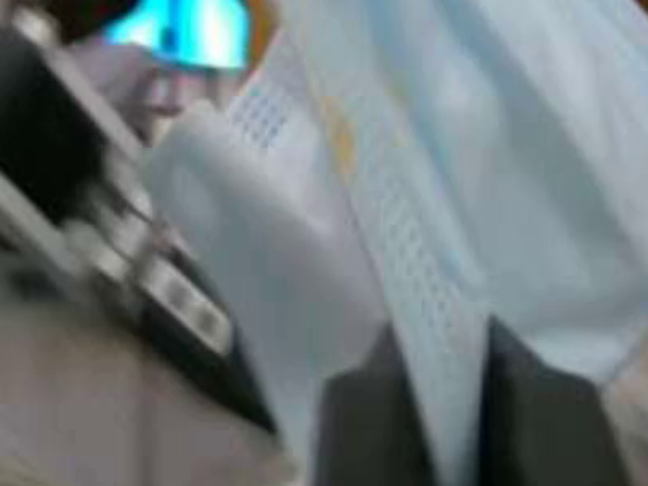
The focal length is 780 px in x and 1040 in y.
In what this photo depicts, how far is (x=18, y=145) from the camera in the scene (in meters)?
0.213

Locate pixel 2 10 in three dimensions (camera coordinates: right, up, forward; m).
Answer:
(-0.087, 0.047, 0.228)

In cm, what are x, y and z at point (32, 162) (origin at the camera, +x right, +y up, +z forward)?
(-7.6, 1.5, 21.6)

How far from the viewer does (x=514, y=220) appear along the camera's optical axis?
139mm

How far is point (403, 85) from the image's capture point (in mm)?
141

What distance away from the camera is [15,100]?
8.32 inches

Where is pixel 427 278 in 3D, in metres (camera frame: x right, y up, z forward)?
(0.018, -0.004, 0.130)

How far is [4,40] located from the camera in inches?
8.49

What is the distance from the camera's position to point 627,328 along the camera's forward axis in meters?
0.138

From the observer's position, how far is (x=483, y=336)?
13.2cm

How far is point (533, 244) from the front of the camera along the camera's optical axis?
0.138m

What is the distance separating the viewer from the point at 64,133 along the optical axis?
0.724 ft
